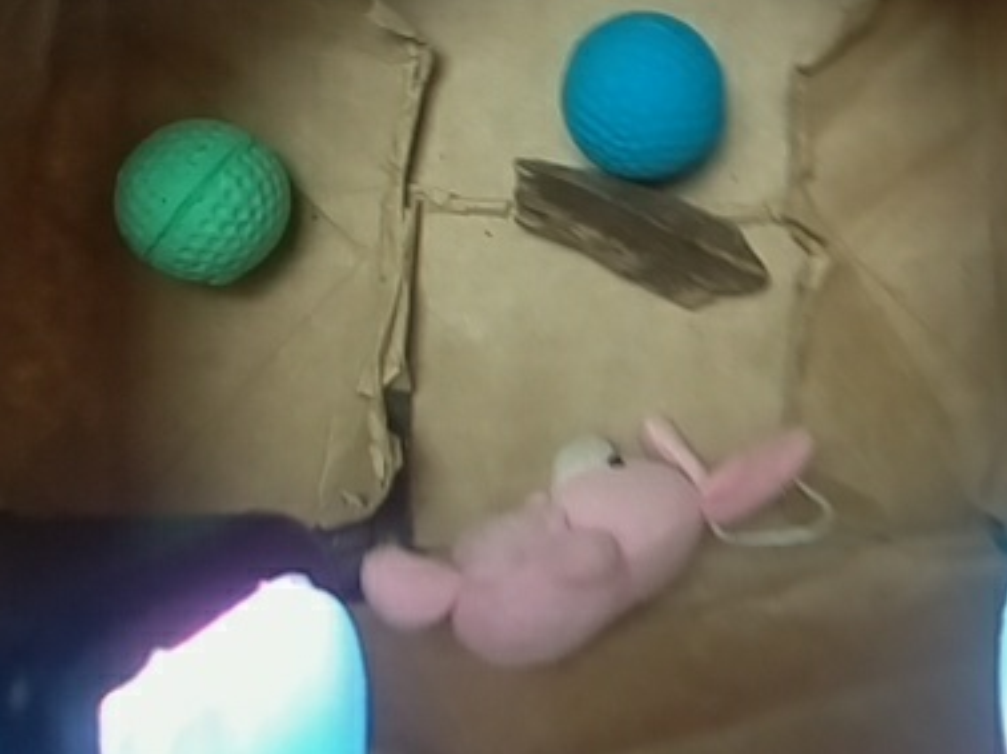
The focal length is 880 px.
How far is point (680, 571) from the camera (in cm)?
21.1
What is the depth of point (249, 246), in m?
0.212
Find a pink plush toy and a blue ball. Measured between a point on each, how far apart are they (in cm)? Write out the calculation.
Pink plush toy: pixel (582, 547), depth ≈ 19.7 cm
Blue ball: pixel (646, 94), depth ≈ 20.1 cm
Offset in the image plane ≈ 10.3 cm
Depth offset = 20.1 − 19.7 = 0.4 cm
Straight-line distance = √(offset in the image plane² + depth offset²) = √(10.3² + 0.4²) = 10.3 cm
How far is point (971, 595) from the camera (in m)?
0.210
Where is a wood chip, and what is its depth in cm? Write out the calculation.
Position in the image: (640, 233)
Edge pixels: (514, 183), (762, 287)
Apparent span = √((762 − 514)² + (287 − 183)²) = 269 px
Real span ≈ 6.9 cm
Depth = focal length × real span ÷ apparent span = 880 × 6.9 ÷ 269 = 22.6 cm
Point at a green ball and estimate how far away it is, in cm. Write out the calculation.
Position in the image: (203, 203)
Edge pixels: (119, 180), (292, 223)
Apparent span = √((292 − 119)² + (223 − 180)²) = 178 px
Real span ≈ 4.0 cm
Depth = focal length × real span ÷ apparent span = 880 × 4.0 ÷ 178 = 19.8 cm
